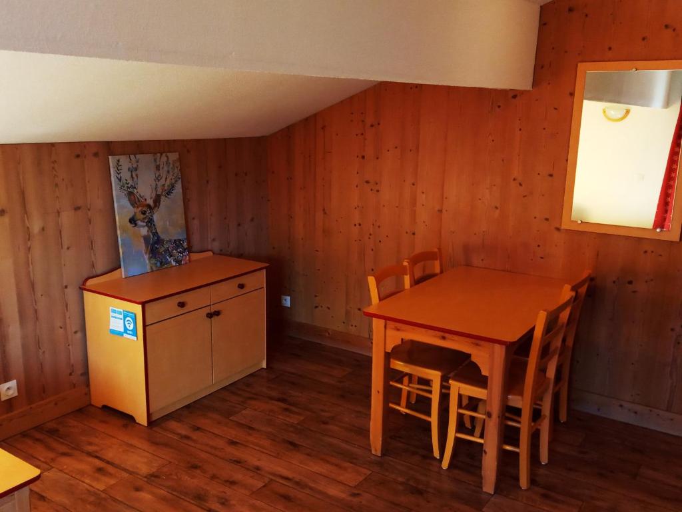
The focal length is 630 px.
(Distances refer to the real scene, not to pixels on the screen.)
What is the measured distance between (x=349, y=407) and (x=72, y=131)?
6.82 feet

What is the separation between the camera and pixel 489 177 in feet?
12.1

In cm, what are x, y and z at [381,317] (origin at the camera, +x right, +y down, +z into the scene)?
(19, 28, 290)

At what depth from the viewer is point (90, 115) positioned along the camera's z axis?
282cm

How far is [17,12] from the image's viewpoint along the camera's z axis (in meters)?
1.22

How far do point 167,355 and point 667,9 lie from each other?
10.1 ft

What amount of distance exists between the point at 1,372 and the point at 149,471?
36.1 inches

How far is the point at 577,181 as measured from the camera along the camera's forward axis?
340 centimetres

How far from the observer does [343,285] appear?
4.43 m

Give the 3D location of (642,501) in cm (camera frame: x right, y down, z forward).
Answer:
(134, 109, 279)

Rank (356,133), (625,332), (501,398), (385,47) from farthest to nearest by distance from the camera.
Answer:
1. (356,133)
2. (625,332)
3. (501,398)
4. (385,47)

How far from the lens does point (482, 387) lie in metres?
2.82

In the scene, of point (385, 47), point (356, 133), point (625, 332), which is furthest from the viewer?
point (356, 133)

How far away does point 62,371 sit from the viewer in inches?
135

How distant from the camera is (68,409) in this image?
3480mm

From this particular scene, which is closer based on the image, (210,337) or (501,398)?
(501,398)

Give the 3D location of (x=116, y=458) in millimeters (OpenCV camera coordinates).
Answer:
(-1094, 987, 3068)

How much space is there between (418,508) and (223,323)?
1633 millimetres

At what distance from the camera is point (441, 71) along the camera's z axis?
8.54 ft

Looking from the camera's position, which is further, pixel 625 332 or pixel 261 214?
pixel 261 214

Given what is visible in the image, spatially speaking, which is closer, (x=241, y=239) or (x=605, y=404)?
(x=605, y=404)

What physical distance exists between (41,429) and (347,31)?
8.59 feet

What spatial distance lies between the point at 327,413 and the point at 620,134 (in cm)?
216
